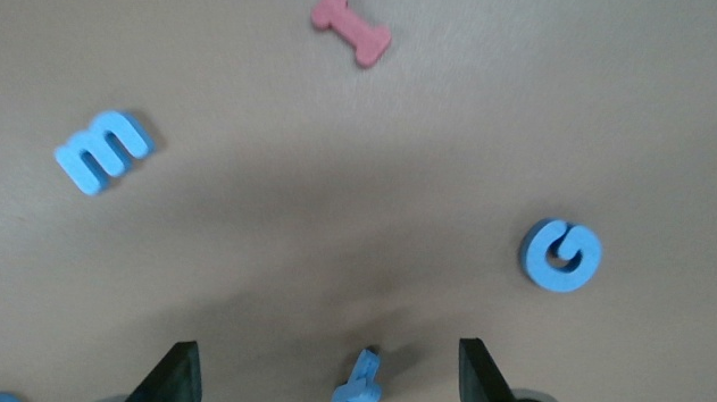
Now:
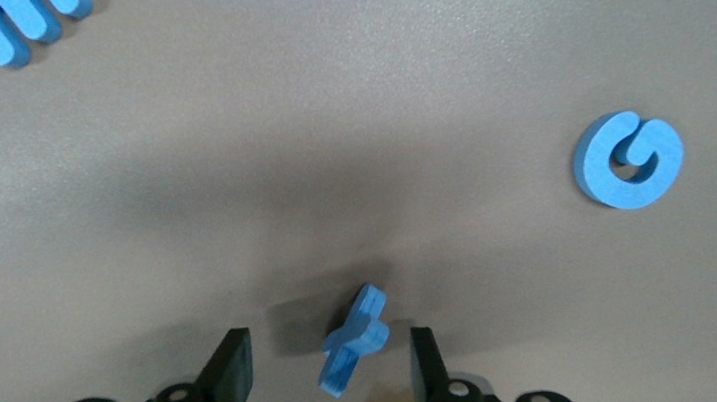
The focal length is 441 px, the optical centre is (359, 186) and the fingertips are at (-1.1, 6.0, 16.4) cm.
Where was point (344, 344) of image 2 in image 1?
[347, 399]
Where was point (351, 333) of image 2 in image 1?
[353, 390]
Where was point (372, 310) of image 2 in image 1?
[368, 372]
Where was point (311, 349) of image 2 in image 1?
[323, 401]
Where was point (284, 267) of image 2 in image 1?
[301, 337]
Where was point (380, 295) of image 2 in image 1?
[375, 360]
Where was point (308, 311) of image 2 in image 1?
[320, 371]
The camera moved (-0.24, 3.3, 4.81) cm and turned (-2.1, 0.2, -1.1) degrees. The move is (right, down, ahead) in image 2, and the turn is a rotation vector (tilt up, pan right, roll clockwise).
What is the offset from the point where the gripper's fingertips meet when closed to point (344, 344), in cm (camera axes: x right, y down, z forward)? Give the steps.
In image 1: (347, 399)
Lens distortion: small
Without the rotation = (347, 399) rotated by (2.1, -0.2, 1.1) degrees = (342, 379)
Parallax in y = 379 - 344 = 35 px
Pixels from centre = 379 - 186 = 193 px
Depth = (focal length · move down - pixels from centre · move ahead) / parallax = (441 · 3.3 - 193 · 4.81) / 35 = (1455.3 - 928.33) / 35 = 526.97 / 35 = 15.1 cm
Right of the camera = (x - centre x) · depth / focal length = (344 - 359) · 15.1 / 441 = -0.5 cm
Down from the camera = (y - centre y) · depth / focal length = (344 - 186) · 15.1 / 441 = 5.4 cm
From the fingertips = (right, down, depth) - fingertips = (-0.5, 5.4, 15.1) - (-1.1, 6.0, 16.4) = (0.6, -0.6, -1.3) cm
Is that point where the fingertips would close? yes
